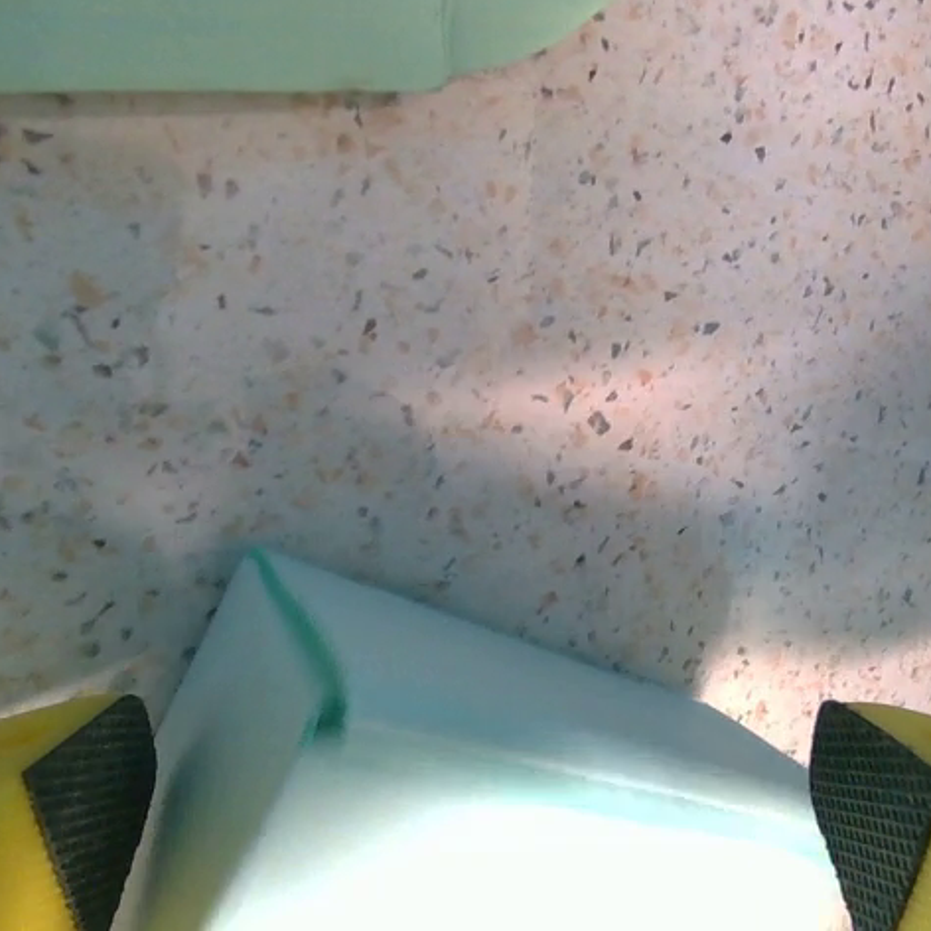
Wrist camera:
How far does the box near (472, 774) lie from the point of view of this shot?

The box near (472, 774) lies at roughly 8.2 centimeters from the camera.

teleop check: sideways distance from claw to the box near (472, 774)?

The lateral offset of the box near (472, 774) from the gripper fingertips is 0.1 centimeters to the left.

